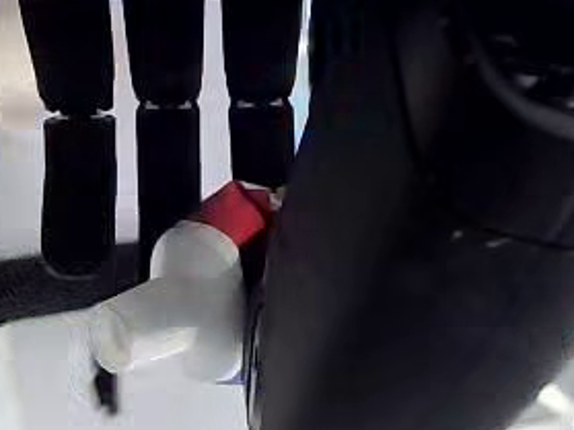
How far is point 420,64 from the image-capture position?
0.147 feet

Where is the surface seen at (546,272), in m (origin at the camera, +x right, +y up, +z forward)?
(0.019, -0.004, 0.047)

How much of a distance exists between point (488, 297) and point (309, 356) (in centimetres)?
1.8

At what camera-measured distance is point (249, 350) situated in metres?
0.099

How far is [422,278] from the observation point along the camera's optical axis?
48mm

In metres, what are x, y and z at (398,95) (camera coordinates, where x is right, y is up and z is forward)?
(0.008, 0.009, 0.046)

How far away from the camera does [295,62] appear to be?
134mm

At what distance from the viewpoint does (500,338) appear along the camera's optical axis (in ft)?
0.168

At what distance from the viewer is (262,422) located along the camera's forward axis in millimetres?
72

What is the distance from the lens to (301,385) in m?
0.062

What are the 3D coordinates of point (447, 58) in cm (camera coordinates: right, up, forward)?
(1.1, 1.1, 4.3)

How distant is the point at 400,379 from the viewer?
5.6cm

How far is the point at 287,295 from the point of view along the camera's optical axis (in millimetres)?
62
